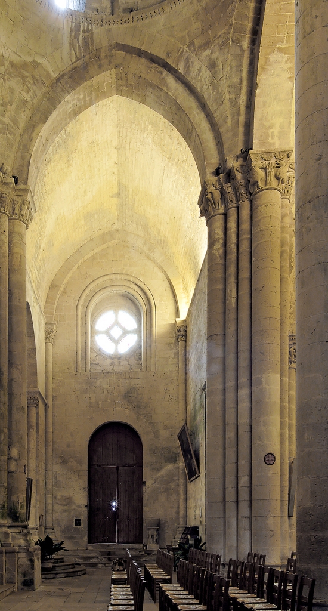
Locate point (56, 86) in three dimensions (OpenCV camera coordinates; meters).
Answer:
(-2.33, -4.78, 16.12)

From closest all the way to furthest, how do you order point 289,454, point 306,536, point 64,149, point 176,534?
1. point 306,536
2. point 289,454
3. point 64,149
4. point 176,534

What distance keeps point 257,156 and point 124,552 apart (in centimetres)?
1463

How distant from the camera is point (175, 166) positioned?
20891 millimetres

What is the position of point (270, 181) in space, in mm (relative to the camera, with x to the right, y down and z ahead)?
(1957, -2286, 13594)

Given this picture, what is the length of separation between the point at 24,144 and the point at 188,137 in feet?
11.6

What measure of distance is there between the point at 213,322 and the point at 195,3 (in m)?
6.74

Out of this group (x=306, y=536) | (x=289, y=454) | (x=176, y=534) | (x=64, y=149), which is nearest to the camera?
(x=306, y=536)

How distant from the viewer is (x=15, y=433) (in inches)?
578

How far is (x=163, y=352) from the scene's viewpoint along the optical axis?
26062mm

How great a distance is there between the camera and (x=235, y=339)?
1374cm

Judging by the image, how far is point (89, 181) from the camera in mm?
22719

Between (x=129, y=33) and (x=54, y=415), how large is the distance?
13462 mm

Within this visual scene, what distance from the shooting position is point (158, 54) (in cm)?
1602

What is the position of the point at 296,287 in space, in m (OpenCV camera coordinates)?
(1.33, -0.18, 7.41)

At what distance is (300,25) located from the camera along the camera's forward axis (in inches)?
309

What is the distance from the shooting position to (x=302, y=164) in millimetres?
7539

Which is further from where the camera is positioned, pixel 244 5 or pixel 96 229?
pixel 96 229

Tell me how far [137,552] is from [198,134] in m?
13.9

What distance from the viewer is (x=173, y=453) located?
2494cm

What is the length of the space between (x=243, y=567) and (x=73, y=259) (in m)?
17.2

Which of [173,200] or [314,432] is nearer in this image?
[314,432]
